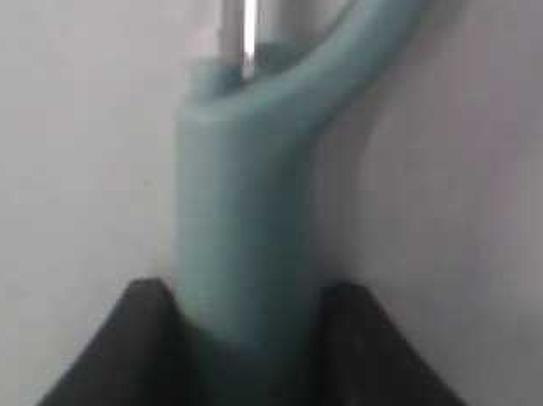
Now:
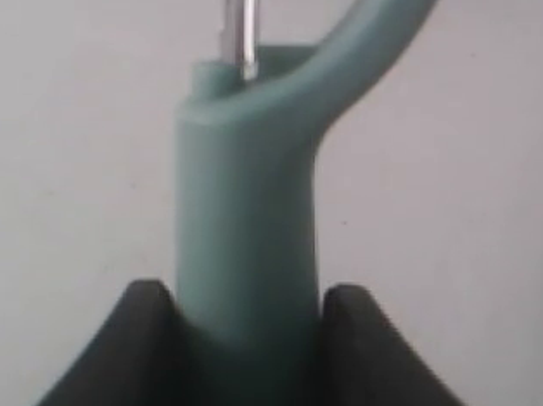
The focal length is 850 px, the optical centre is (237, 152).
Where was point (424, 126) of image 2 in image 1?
out of view
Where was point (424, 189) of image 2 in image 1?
out of view
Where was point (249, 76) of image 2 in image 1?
moved
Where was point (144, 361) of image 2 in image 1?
on the gripper
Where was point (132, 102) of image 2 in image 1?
out of view
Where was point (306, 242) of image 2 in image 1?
moved
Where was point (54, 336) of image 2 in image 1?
out of view
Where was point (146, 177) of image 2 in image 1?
out of view
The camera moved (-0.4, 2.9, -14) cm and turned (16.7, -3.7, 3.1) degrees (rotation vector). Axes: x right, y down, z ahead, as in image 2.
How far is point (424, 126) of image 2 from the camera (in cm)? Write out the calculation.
In image 1: out of view, so can't triangulate
Depth ≈ 24.4 cm
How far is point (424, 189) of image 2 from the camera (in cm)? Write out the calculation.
In image 1: out of view, so can't triangulate
Depth ≈ 24.3 cm
